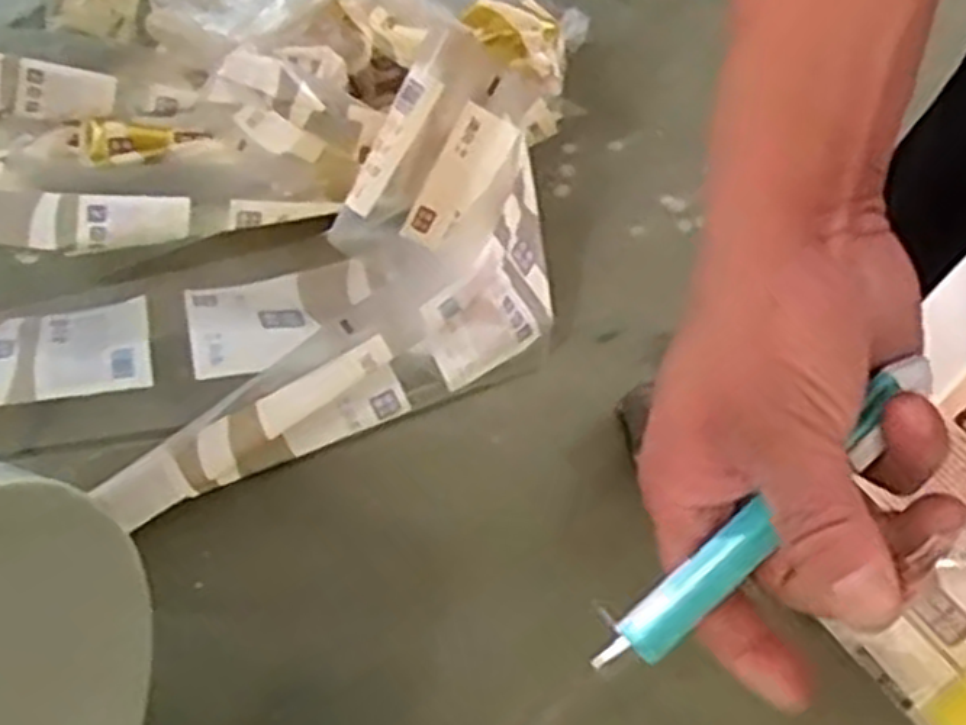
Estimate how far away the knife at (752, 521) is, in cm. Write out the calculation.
Opposite edges: (592, 668), (929, 361)
Physical size across the view ~ 13.7 cm
Apparent size = sqrt((929 - 592)**2 + (668 - 361)**2) = 456 px
Focal length ~ 1050 px
Depth = focal length * physical size / apparent size = 1050 * 13.7 / 456 = 31.5 cm
